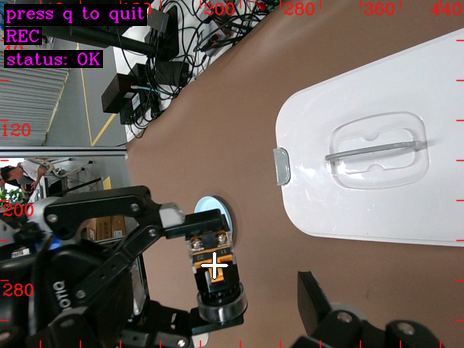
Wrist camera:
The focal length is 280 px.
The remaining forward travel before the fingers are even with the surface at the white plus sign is 0.03 metres.
